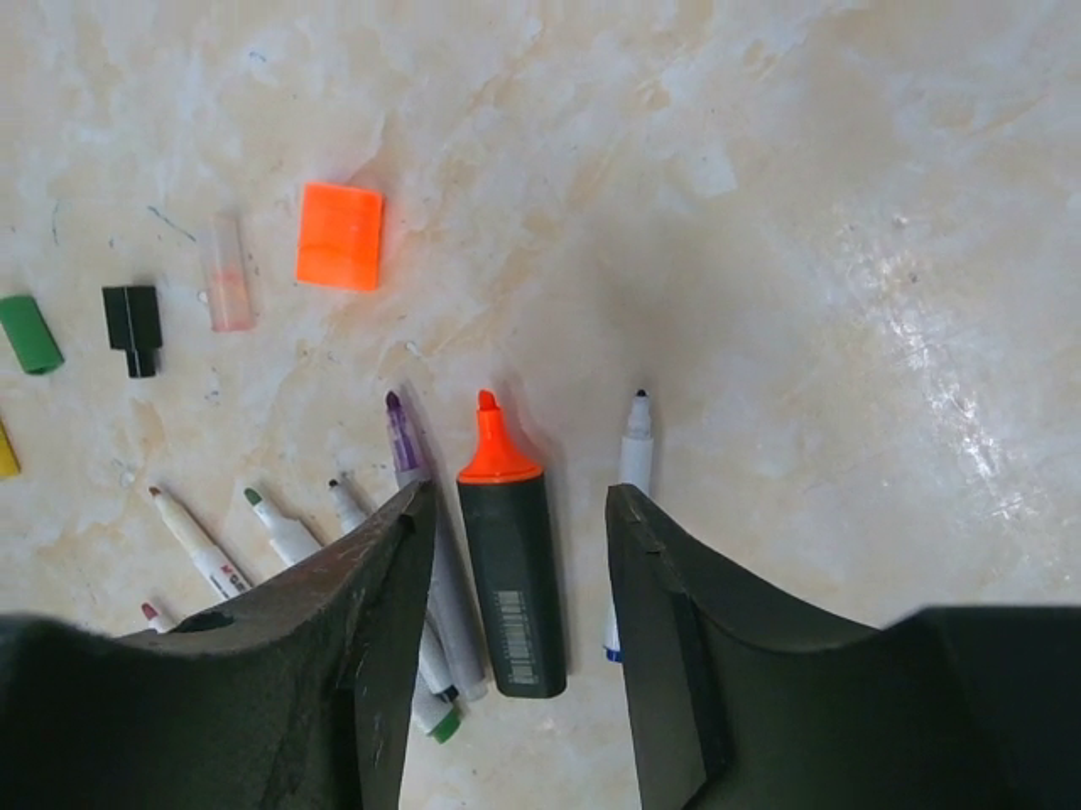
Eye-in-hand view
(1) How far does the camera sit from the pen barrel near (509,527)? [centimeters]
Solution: Maybe 19.8 cm.
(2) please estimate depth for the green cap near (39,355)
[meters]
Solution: About 0.256 m from the camera.
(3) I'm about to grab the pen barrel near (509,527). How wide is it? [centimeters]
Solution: About 2.4 cm across.
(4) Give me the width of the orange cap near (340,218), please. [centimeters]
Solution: Best guess: 2.6 cm.
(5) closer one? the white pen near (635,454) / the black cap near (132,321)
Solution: The closer one is the white pen.
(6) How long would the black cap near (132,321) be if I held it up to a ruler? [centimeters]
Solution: Approximately 3.2 cm.
